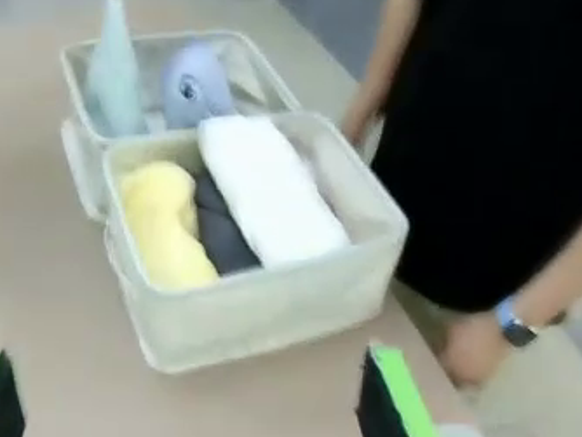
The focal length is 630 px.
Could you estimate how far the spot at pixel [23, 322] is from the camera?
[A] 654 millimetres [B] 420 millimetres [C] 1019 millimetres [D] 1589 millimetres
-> A
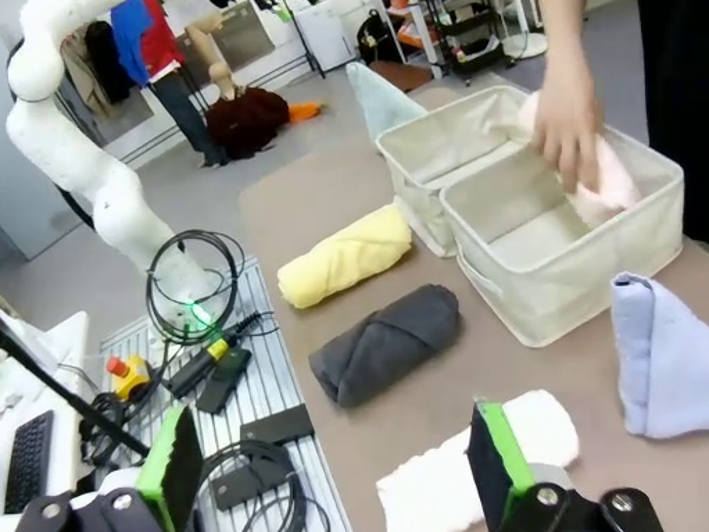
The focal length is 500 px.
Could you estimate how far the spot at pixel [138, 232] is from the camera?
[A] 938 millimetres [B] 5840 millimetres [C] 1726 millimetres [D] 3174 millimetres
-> A
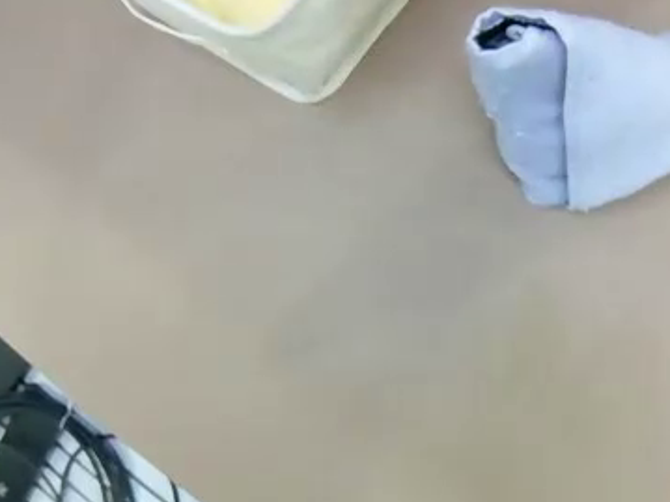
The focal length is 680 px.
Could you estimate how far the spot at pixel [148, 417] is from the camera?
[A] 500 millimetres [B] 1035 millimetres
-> A
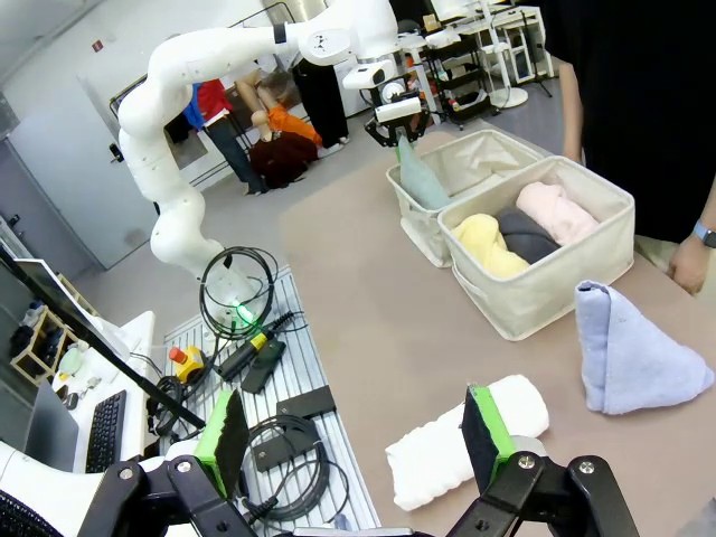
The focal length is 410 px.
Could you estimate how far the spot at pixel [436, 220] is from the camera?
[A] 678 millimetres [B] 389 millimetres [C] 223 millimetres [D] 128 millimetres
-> A
